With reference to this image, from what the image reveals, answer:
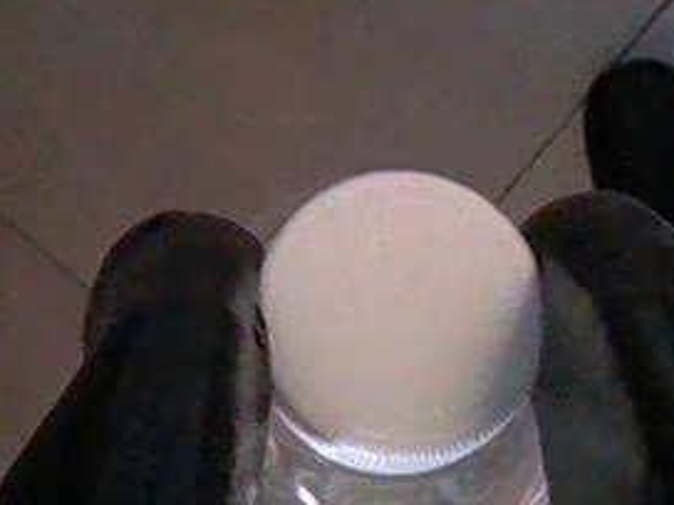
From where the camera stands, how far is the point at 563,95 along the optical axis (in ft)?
2.020

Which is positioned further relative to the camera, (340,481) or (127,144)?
(127,144)

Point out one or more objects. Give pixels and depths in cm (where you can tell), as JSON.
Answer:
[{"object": "white cap", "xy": [400, 315], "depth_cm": 9.2}, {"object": "clear bottle", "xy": [392, 469]}]

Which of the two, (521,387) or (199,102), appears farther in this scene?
(199,102)

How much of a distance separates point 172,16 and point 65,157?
132 millimetres

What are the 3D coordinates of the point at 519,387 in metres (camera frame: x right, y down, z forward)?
(0.017, 0.012, 0.094)

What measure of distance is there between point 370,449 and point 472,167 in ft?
1.835

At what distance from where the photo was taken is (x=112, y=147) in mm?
701

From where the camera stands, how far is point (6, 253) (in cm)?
75.0

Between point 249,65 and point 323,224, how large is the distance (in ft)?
1.903

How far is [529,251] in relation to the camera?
97mm

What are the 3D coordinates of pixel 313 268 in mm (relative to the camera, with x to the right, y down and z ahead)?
(-2, 1, 92)

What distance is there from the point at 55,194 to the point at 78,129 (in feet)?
0.173

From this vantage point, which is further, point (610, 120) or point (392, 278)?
point (610, 120)

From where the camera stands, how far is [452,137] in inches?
25.12

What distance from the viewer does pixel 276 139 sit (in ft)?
2.188

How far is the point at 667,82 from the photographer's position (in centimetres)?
57.8

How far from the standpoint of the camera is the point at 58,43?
69.0cm
